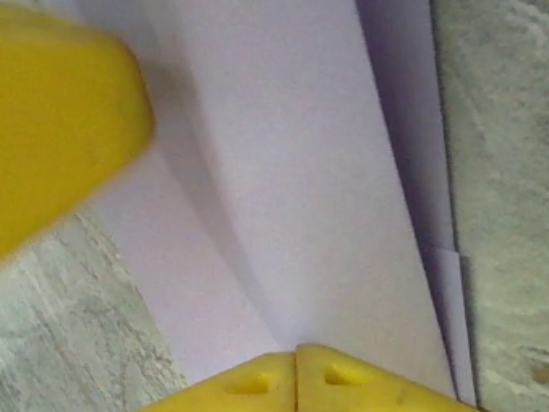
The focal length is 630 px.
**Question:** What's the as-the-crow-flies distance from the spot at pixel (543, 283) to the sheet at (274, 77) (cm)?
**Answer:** 4.1

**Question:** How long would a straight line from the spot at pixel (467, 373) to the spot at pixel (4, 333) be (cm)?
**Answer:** 20.7

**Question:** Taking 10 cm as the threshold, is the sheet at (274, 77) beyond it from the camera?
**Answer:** no

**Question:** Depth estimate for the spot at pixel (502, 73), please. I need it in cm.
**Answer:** 6.0

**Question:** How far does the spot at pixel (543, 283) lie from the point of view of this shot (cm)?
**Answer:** 6.4

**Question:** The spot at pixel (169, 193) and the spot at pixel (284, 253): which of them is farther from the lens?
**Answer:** spot at pixel (169, 193)

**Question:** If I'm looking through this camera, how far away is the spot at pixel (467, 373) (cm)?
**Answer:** 7.5

